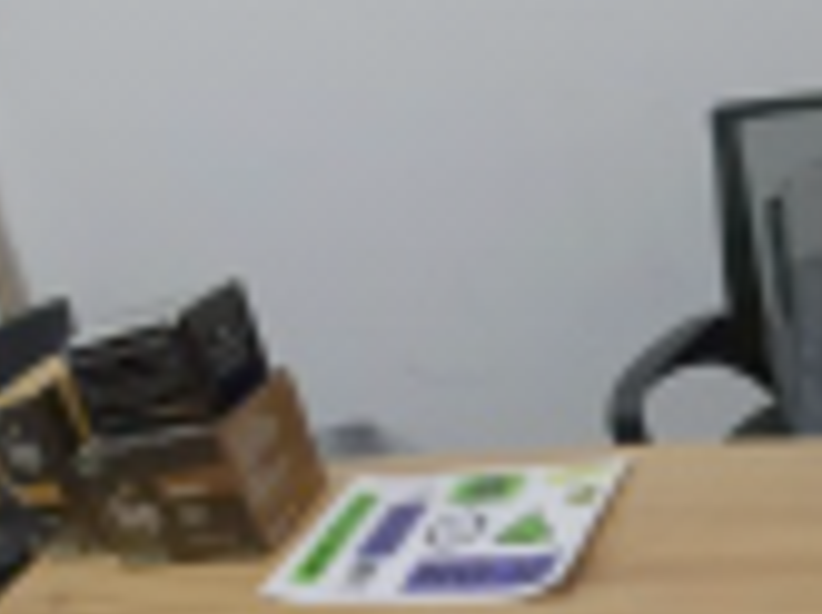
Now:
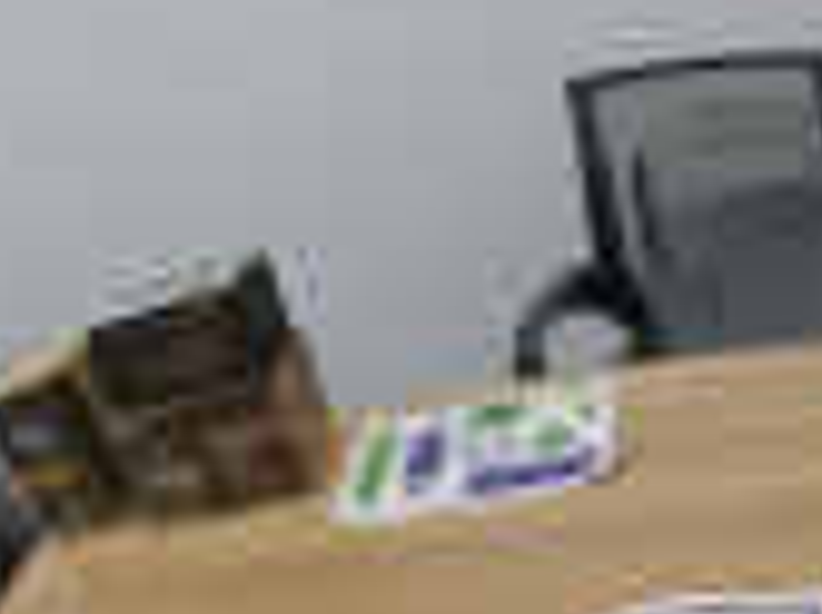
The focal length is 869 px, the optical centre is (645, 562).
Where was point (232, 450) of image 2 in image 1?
[186, 498]
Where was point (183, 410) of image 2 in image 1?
[139, 450]
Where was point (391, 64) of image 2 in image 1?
[544, 81]
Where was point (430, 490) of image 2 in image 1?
[372, 575]
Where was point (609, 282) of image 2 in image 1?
[742, 334]
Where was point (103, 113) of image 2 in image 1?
[253, 109]
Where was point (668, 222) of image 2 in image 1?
[802, 273]
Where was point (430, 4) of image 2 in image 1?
[585, 20]
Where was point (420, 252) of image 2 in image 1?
[569, 283]
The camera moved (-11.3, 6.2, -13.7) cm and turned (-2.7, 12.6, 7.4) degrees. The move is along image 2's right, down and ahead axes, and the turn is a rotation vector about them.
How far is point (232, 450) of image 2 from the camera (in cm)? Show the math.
Match in image 1: (186, 498)
Lens distortion: too large to triangulate
Depth by eye ≈ 56.9 cm
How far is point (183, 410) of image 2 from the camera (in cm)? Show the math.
Match in image 1: (139, 450)
Lens distortion: too large to triangulate
Depth by eye ≈ 54.6 cm
